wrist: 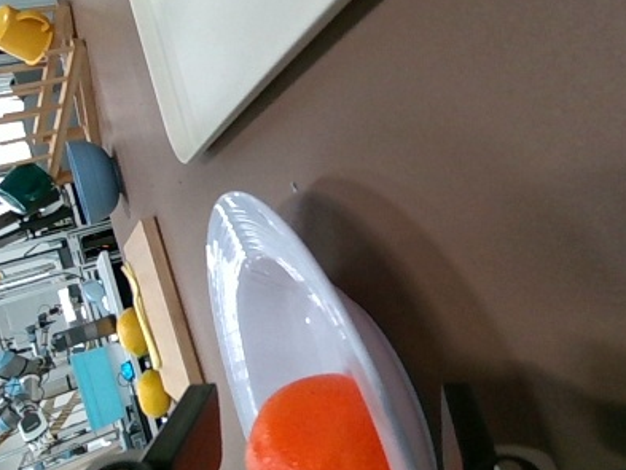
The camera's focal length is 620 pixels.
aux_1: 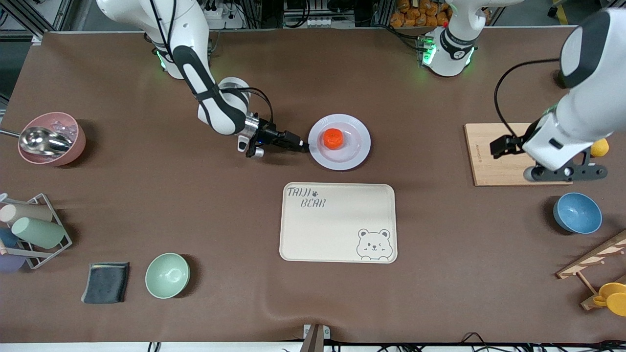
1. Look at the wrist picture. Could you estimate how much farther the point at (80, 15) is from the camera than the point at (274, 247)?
~0.630m
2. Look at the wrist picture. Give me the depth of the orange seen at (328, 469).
~0.218m
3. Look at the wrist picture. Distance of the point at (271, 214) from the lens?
~0.224m
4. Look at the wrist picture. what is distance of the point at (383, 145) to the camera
~0.208m
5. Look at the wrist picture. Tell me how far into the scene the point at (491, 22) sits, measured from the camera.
~0.143m
